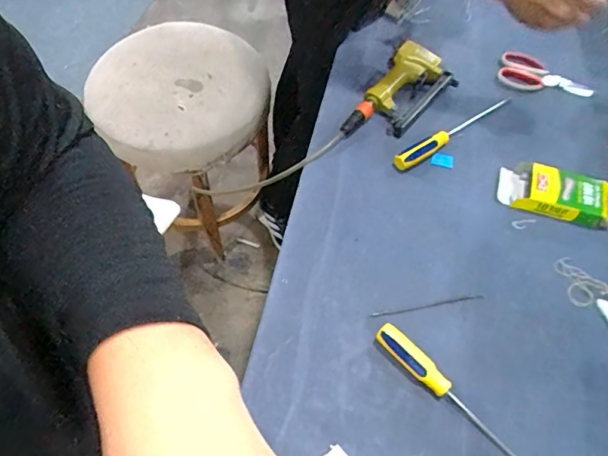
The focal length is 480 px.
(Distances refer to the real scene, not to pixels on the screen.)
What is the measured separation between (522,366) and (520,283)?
120 millimetres

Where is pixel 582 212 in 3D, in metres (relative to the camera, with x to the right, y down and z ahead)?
(0.433, -0.024, 0.747)

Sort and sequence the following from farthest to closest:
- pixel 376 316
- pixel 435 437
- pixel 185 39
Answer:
pixel 185 39, pixel 376 316, pixel 435 437

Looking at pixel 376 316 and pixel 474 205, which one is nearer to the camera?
pixel 376 316

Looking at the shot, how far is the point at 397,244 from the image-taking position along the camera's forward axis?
745 mm

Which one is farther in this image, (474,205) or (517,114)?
(517,114)

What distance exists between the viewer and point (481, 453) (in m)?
0.592

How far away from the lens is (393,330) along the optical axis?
64.8cm

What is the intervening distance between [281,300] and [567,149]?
24.22 inches

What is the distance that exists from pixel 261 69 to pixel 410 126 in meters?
0.619

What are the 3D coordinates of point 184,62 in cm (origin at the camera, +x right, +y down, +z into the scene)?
(-30.1, -41.6, 120.2)

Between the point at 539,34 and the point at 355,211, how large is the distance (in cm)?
44.1

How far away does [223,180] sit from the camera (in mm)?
1853

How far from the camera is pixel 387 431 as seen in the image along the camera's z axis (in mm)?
605

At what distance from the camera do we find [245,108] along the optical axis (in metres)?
1.200

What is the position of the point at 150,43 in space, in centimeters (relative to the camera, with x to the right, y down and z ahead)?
(-40.3, -48.5, 125.6)

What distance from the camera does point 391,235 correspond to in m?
0.753

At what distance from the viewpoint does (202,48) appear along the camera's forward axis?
122.7 centimetres

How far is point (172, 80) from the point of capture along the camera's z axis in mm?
1175

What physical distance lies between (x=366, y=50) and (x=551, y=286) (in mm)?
581

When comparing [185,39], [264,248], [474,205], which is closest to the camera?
[474,205]

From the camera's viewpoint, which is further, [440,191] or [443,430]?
[440,191]

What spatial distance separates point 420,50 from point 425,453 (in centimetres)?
68.8
